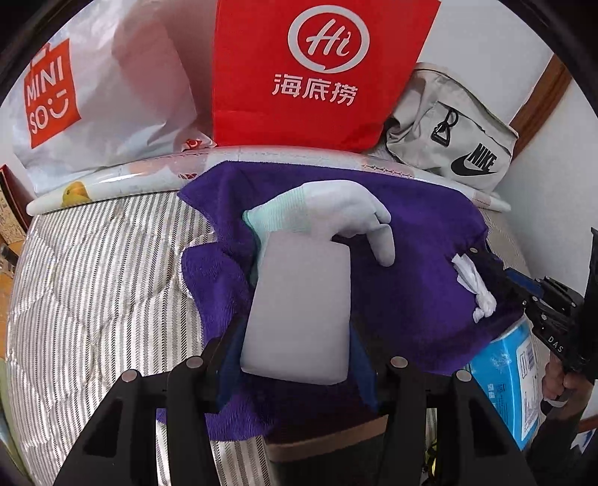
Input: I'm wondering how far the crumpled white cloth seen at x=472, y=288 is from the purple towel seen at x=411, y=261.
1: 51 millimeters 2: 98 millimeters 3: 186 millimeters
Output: 2
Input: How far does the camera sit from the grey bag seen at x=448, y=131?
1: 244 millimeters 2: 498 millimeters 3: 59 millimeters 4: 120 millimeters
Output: 1
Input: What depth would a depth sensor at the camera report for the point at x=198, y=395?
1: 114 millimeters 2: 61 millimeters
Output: 2
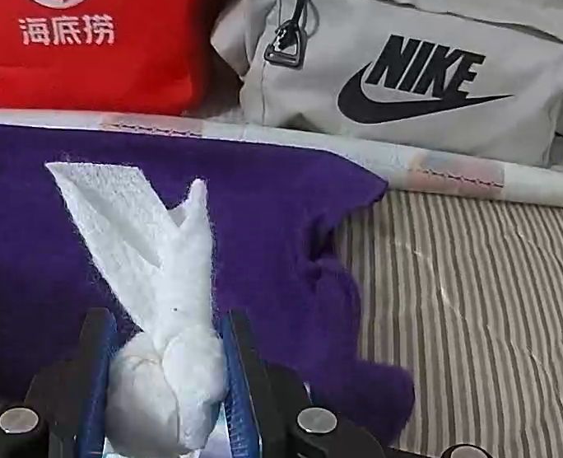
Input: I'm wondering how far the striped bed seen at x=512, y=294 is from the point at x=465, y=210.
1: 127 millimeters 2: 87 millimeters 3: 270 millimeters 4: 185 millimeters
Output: 2
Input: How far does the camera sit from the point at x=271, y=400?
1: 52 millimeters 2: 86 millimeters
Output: 2
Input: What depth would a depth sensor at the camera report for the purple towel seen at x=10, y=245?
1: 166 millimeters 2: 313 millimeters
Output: 2
